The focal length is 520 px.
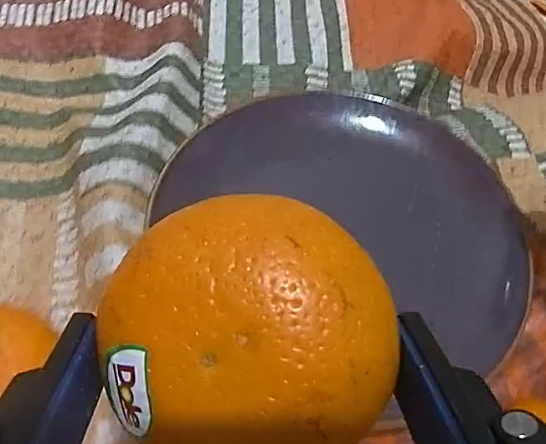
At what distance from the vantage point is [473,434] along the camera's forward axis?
0.243 ft

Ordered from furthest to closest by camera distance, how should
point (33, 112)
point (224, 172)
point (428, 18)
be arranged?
point (428, 18) > point (33, 112) > point (224, 172)

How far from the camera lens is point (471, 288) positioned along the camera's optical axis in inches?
9.54

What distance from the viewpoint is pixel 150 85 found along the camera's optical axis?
0.281 m

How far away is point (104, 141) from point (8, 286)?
92 millimetres

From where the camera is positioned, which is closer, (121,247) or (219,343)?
(219,343)

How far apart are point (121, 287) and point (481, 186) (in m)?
0.231

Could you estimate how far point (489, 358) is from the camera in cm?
21.5

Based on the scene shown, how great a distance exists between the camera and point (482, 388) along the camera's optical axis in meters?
0.086

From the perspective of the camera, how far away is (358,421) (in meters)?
0.094

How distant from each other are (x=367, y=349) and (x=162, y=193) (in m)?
0.175

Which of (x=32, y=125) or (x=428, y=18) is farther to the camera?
(x=428, y=18)

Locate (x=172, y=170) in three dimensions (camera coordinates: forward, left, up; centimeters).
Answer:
(26.0, 5.1, 2.6)

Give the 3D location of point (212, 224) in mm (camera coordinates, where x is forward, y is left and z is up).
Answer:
(99, 12, 0)

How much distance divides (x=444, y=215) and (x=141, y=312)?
0.211 metres

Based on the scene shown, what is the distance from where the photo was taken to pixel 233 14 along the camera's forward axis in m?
0.357

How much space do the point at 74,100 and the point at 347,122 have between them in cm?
16.7

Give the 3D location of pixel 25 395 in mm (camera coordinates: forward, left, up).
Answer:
(79, 43, -31)

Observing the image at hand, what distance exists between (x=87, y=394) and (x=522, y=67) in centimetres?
45.3

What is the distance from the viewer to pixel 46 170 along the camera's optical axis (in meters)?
0.272

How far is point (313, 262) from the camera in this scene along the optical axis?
0.096 m

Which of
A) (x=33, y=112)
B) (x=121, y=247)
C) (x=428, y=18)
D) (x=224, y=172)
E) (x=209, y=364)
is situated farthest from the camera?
(x=428, y=18)
